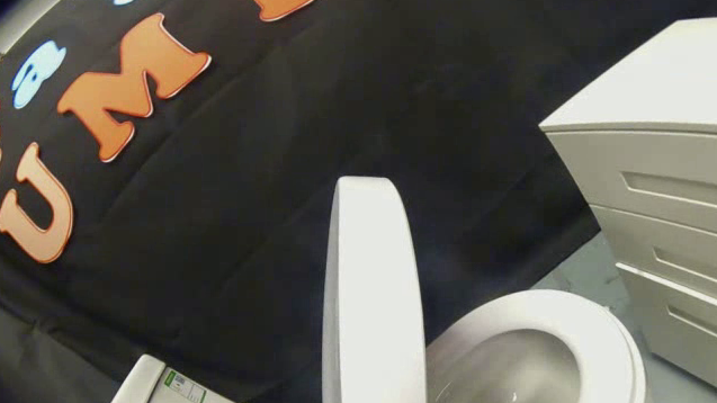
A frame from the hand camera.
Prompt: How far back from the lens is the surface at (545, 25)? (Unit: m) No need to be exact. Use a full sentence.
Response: From the look of it, the surface at (545, 25) is 0.89 m from the camera.

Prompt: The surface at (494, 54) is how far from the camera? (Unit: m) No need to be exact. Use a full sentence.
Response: The distance between the camera and the surface at (494, 54) comes out to 0.92 m.

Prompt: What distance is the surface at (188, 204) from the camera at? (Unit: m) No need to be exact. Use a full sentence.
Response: Relative to the camera, the surface at (188, 204) sits at a depth of 0.92 m.

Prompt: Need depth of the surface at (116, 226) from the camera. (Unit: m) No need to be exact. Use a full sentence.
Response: From where the picture was taken, the surface at (116, 226) is about 0.91 m away.

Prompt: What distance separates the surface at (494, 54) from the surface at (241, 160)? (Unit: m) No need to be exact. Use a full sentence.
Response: From the surface at (494, 54) to the surface at (241, 160) it is 0.74 m.

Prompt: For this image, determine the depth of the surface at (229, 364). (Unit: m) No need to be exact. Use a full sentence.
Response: The distance between the lens and the surface at (229, 364) is 1.04 m.

